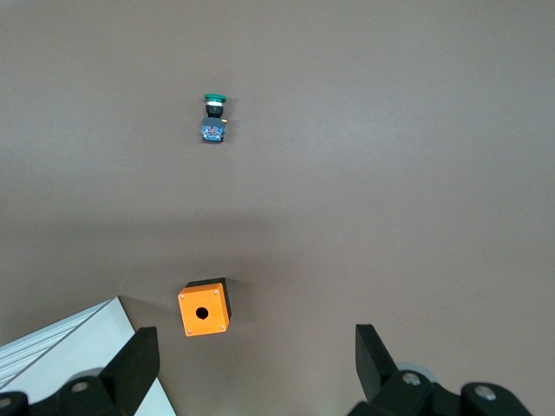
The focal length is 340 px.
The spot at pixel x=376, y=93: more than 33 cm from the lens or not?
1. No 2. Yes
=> 2
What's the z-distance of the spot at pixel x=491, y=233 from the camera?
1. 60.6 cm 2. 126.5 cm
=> 1
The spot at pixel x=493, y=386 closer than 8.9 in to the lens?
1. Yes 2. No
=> 1
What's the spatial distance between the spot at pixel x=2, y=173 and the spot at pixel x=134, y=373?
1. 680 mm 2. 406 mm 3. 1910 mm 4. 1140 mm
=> 1
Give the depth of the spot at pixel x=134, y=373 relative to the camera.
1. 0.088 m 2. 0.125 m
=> 2
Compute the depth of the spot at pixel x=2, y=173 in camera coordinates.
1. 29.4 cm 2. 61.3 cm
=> 2
